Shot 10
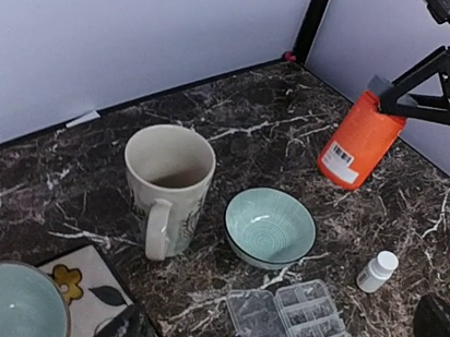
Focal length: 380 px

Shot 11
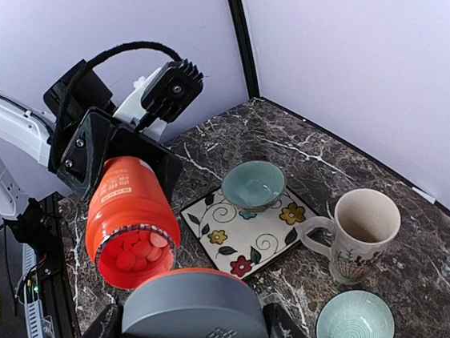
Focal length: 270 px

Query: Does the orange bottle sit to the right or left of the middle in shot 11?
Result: left
